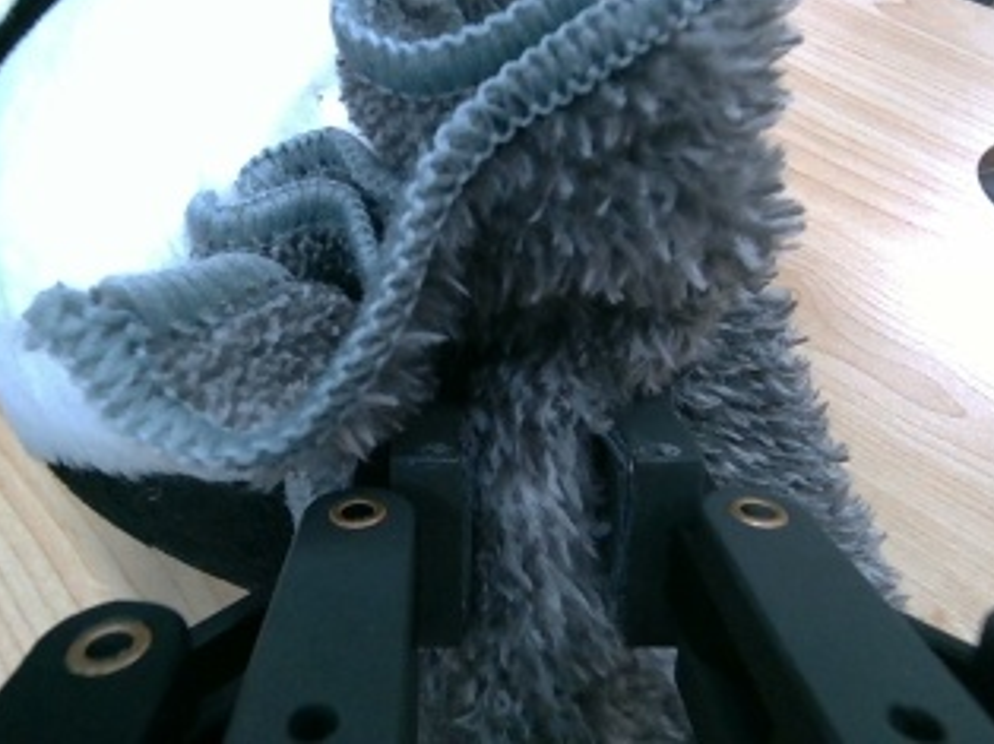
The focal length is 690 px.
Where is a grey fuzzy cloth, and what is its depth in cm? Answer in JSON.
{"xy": [552, 223], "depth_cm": 7.8}
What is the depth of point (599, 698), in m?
0.079
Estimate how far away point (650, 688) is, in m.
0.081
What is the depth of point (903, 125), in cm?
25.4
